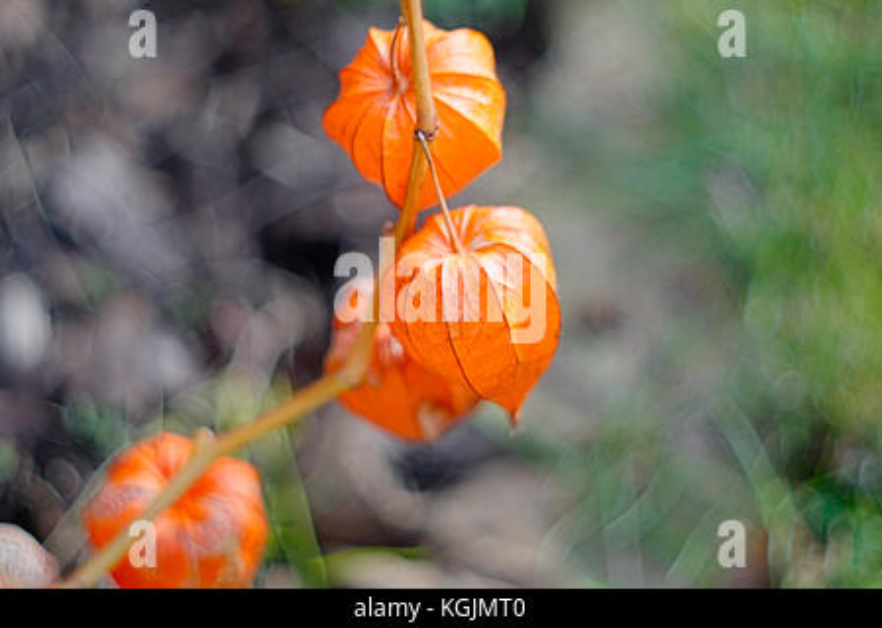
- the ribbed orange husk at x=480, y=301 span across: 38 mm.
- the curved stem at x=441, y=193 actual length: 28 mm.
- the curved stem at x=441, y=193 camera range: 326 mm.
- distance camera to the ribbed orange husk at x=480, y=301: 325 mm.
